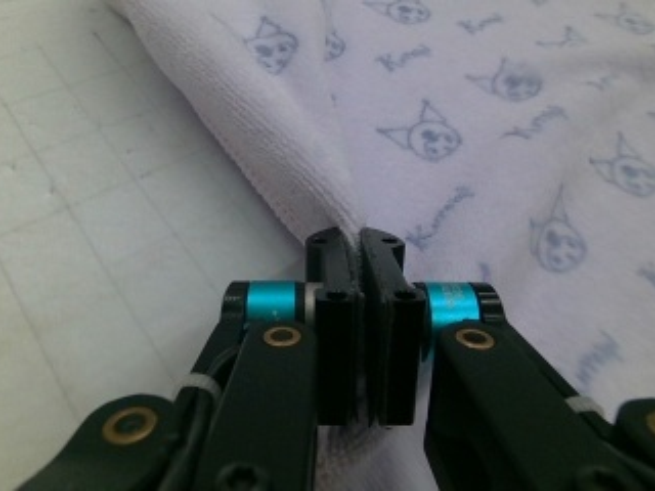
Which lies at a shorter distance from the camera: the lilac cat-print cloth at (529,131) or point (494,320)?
Point (494,320)
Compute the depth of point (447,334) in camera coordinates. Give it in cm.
7.3 centimetres
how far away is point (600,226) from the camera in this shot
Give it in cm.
14.4 centimetres
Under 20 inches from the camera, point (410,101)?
Yes
